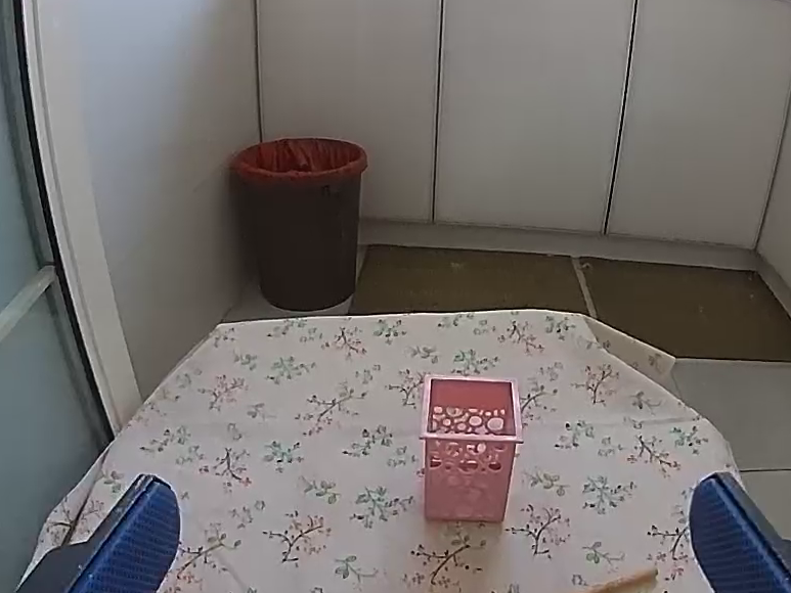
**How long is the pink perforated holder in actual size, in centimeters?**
12.4 cm.

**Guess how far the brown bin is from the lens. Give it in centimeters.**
116.4 cm.

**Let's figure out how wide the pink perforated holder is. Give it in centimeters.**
7.2 cm.

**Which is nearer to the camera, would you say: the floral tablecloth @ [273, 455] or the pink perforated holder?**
The pink perforated holder.

